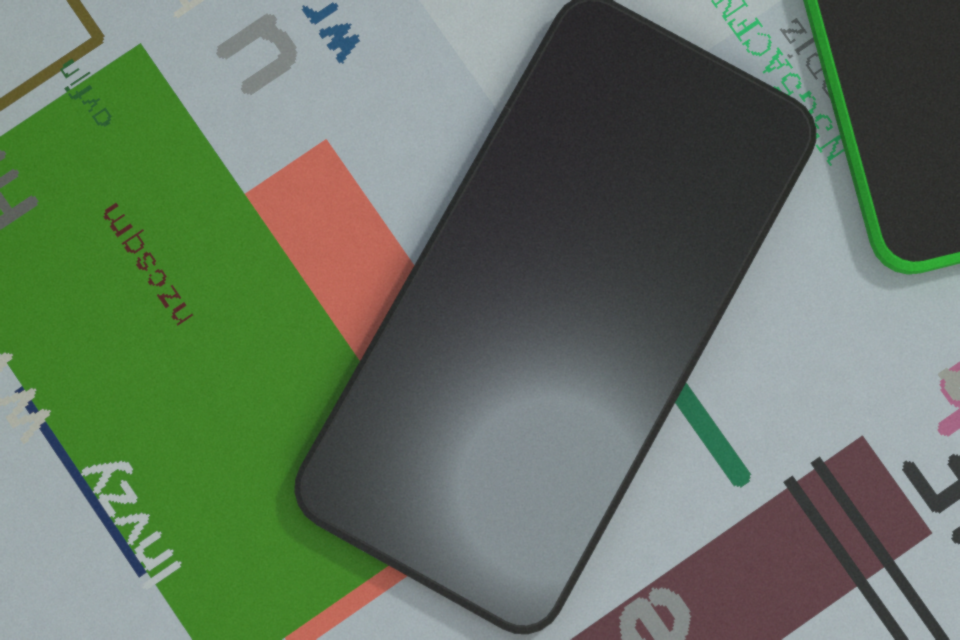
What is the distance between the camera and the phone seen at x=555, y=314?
I'd estimate 585 millimeters.
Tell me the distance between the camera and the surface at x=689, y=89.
Somewhere near 593 millimeters.
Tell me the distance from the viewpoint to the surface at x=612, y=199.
Roughly 589 millimeters.
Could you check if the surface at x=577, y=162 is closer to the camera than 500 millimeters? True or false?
false
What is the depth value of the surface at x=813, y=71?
Estimated at 602 millimeters.
